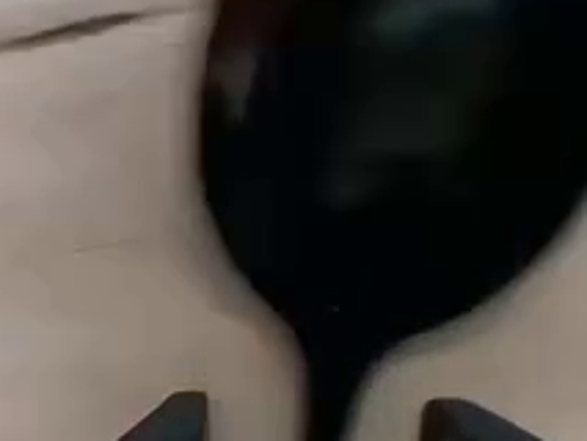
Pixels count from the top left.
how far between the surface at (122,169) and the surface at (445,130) I get 3.5 centimeters.
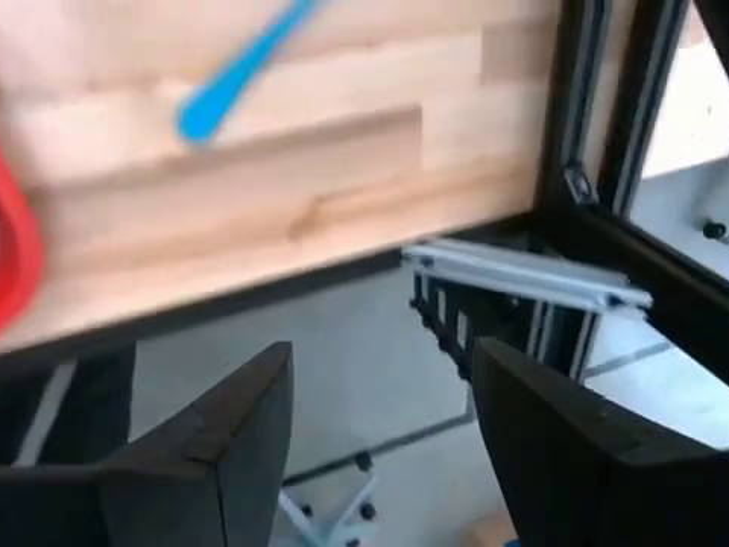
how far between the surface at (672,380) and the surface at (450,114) I get 269.7 centimeters.
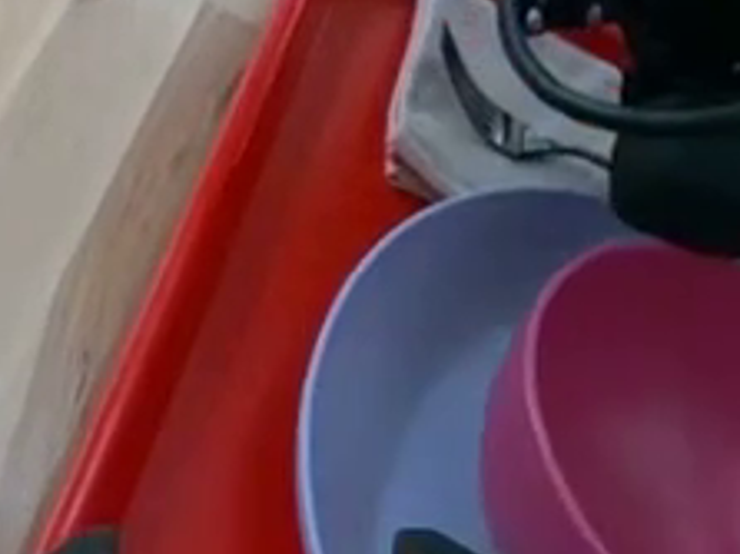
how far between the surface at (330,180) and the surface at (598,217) I get 10.0 centimeters.
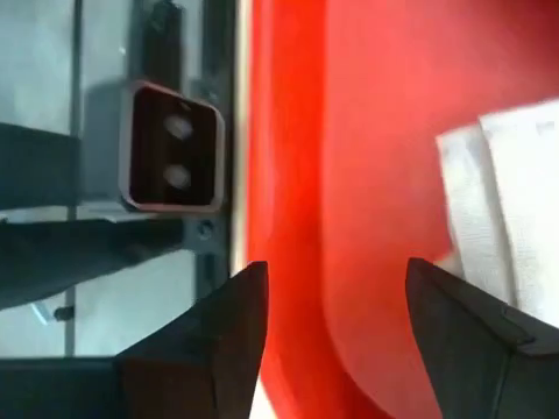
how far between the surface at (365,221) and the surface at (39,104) I get 207.8 centimeters.
